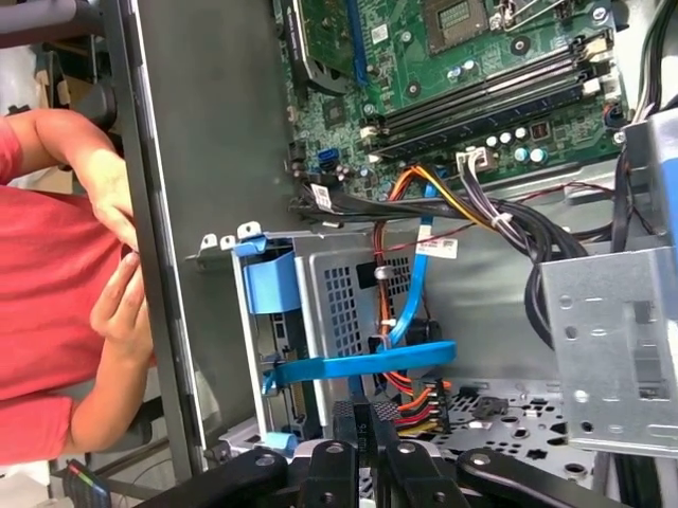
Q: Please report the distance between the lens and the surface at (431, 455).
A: Approx. 4.4 inches
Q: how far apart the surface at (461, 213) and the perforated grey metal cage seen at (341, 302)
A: Approx. 3.4 inches
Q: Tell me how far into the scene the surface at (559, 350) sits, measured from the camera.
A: Approx. 5.3 inches
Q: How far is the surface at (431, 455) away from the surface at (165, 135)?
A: Approx. 9.0 inches
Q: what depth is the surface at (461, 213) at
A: Approx. 9.7 inches
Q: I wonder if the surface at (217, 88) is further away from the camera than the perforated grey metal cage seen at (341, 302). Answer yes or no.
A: Yes
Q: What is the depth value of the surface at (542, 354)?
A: Approx. 11.4 inches
